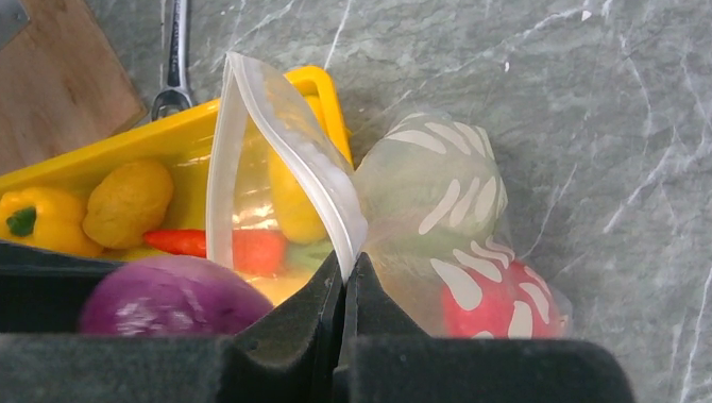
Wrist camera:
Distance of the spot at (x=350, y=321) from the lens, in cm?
About 8.7 centimetres
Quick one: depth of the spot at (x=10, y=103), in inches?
About 19.9 inches
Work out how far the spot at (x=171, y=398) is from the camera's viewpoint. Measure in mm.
About 31 millimetres
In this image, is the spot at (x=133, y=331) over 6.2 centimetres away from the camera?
Yes
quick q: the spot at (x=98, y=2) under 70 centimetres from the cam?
Yes
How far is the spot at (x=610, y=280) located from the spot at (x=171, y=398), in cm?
About 38.8 centimetres
